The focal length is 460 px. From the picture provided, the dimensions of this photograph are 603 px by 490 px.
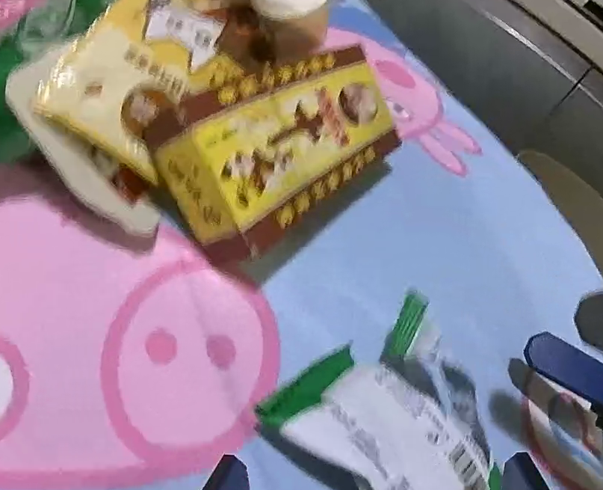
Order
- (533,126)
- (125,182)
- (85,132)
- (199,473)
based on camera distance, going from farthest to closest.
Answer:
(533,126)
(125,182)
(85,132)
(199,473)

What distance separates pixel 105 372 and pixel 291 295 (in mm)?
75

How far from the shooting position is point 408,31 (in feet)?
2.082

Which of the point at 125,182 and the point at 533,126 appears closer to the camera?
the point at 125,182

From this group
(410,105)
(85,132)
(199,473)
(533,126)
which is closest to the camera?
(199,473)

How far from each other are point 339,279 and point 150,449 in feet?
0.330

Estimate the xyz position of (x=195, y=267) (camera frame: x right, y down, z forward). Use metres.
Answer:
(-0.039, 0.007, 0.164)

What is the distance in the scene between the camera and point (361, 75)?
21.4 centimetres

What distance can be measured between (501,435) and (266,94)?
0.169 metres

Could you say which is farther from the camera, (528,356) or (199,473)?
(528,356)

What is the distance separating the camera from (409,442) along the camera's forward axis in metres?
0.126

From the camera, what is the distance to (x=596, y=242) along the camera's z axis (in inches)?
18.12

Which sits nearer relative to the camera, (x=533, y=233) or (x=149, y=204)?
(x=149, y=204)

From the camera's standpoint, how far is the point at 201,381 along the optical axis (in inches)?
5.48

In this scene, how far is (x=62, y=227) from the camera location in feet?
0.504

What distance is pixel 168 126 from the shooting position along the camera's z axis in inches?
5.65

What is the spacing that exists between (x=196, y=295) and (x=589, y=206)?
0.484 m

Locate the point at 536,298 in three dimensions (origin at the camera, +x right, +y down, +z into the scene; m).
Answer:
(0.133, 0.027, 0.235)

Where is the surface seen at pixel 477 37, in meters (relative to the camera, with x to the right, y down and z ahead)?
(0.236, -0.313, 0.580)

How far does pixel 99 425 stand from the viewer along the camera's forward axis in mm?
119

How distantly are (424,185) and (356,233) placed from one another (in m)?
0.070

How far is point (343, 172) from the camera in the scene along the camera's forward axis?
0.193 meters

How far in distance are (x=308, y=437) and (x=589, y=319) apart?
9.4cm
